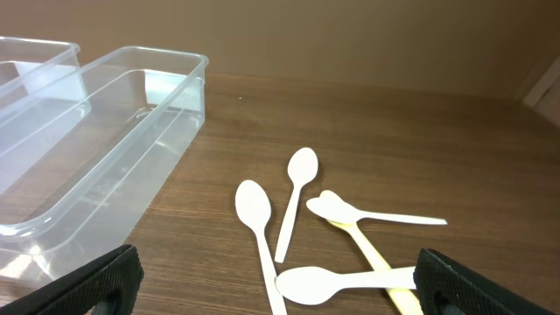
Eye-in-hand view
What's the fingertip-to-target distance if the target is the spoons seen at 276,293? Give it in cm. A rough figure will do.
approximately 17cm
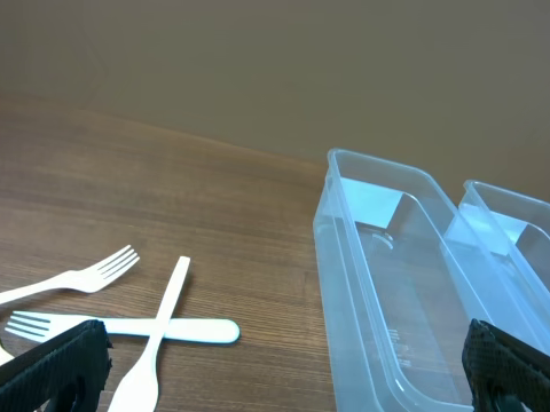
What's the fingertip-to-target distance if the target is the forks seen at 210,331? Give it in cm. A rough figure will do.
approximately 21cm
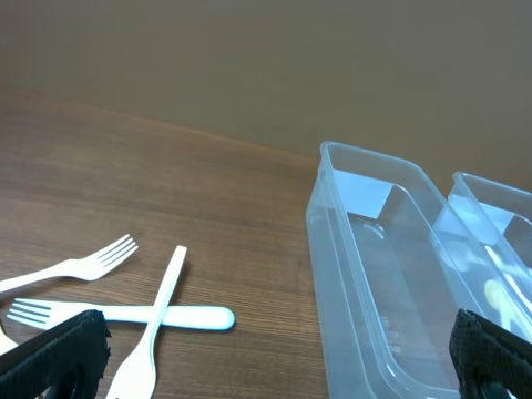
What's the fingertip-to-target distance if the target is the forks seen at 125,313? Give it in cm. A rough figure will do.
approximately 22cm
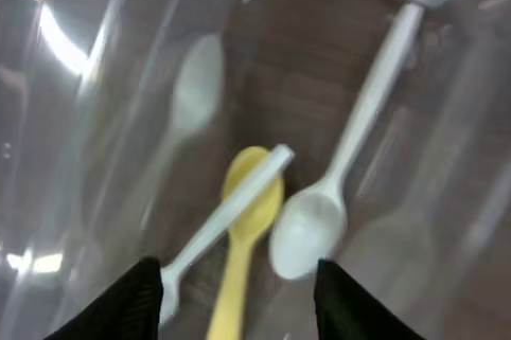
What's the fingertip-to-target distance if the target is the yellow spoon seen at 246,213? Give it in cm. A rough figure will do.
approximately 11cm
